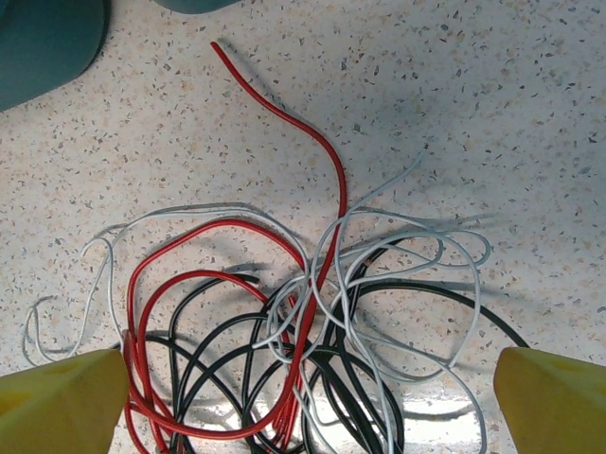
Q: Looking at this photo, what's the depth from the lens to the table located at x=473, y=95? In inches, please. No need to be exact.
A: Depth: 6 in.
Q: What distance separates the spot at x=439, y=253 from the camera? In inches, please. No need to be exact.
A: Depth: 6 in.
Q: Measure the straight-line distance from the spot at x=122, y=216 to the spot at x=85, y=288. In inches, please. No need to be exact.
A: Approximately 2 in.
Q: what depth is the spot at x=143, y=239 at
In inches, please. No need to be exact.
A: I'd say 8 in.
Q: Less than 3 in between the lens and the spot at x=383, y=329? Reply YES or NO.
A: NO
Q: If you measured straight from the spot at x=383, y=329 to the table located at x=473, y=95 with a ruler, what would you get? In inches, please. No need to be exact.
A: The distance is about 5 in.
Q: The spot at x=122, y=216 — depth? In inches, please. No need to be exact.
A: The depth is 8 in.
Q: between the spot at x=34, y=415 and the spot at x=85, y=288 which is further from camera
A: The spot at x=85, y=288.
